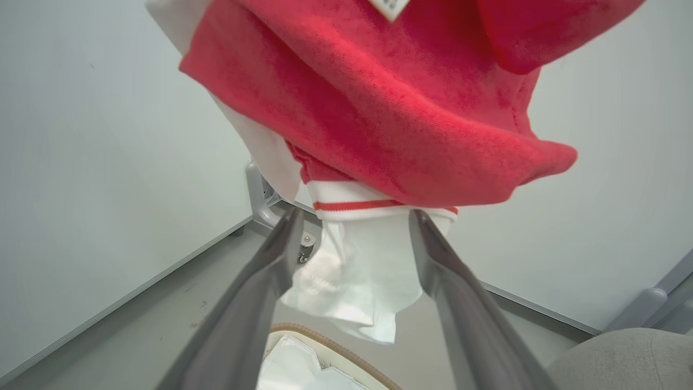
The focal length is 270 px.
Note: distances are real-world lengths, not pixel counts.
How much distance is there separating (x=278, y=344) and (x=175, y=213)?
0.367 m

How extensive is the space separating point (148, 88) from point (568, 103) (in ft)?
2.412

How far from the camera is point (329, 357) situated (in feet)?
1.454

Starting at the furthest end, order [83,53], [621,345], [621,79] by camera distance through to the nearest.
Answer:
[621,79], [83,53], [621,345]

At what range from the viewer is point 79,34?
0.350 metres

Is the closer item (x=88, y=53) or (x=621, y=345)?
(x=621, y=345)

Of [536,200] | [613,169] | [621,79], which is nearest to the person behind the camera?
[621,79]

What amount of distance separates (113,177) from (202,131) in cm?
18.6

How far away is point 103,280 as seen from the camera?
492mm

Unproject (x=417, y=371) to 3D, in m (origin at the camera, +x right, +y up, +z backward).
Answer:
(0.151, -0.376, -0.553)

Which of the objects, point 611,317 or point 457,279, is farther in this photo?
point 611,317

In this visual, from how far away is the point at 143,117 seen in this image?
463 millimetres

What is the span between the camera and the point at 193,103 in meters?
0.532

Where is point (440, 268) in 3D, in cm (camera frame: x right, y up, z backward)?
(2.8, -2.2, -7.9)

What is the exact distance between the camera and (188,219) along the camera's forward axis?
2.021 feet

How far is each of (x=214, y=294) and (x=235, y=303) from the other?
0.710 meters

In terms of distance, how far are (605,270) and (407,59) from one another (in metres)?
0.701

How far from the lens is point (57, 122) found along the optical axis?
1.189 ft

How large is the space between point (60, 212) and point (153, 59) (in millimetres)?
289

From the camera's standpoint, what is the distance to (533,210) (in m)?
0.552

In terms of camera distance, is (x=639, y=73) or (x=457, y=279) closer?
(x=457, y=279)

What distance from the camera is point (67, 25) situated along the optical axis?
0.335 m

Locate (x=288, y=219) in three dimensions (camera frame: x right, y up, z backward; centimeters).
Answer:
(-2.2, -1.0, -10.2)
